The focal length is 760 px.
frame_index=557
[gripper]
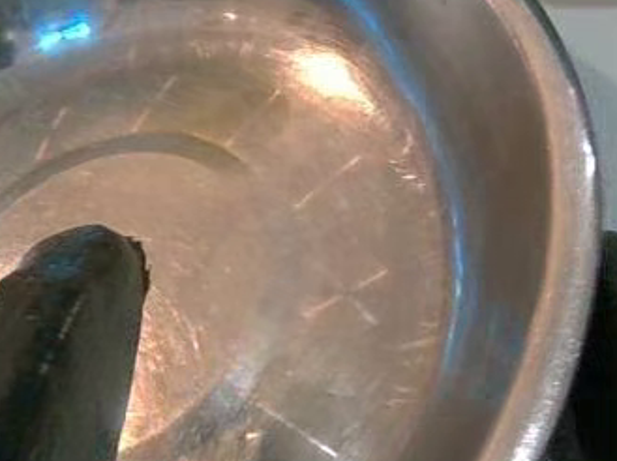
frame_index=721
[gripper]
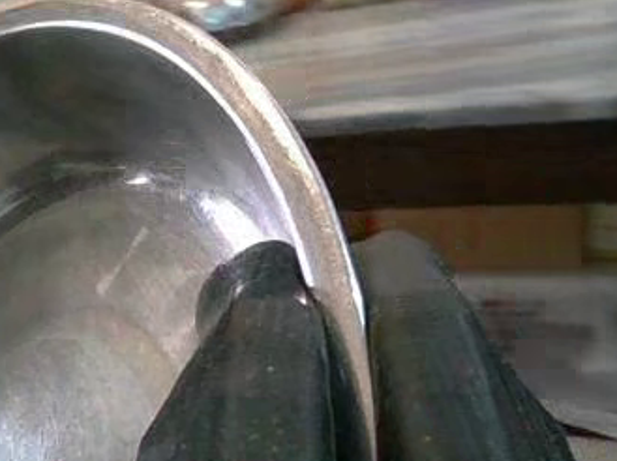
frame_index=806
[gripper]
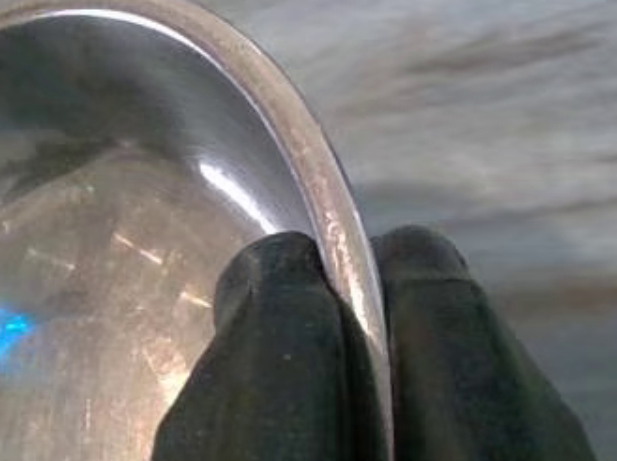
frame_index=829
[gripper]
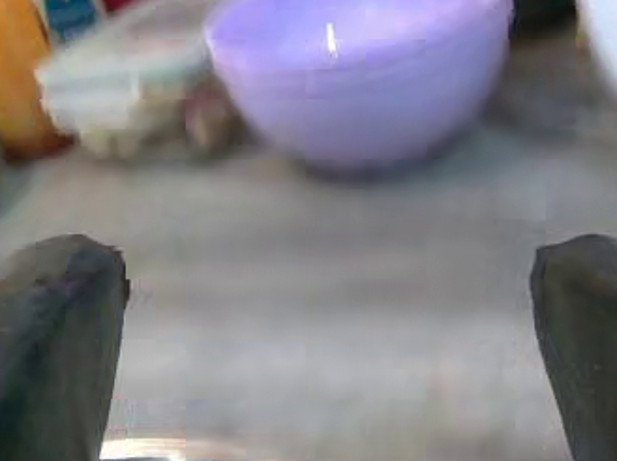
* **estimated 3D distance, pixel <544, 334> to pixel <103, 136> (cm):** 32.6
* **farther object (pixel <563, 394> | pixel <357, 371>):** pixel <357, 371>
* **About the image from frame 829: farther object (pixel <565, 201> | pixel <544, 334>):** pixel <565, 201>
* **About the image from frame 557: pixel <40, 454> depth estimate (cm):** 6.3
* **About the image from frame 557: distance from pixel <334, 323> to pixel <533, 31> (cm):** 5.1
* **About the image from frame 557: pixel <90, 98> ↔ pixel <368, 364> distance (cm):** 9.1
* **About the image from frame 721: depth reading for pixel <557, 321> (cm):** 102.3
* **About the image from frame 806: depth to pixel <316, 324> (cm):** 7.0
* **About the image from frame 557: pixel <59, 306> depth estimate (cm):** 7.4
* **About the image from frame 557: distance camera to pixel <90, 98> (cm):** 16.6
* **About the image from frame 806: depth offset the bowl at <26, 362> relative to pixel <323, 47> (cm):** -3.7
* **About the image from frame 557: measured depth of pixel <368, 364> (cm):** 11.3
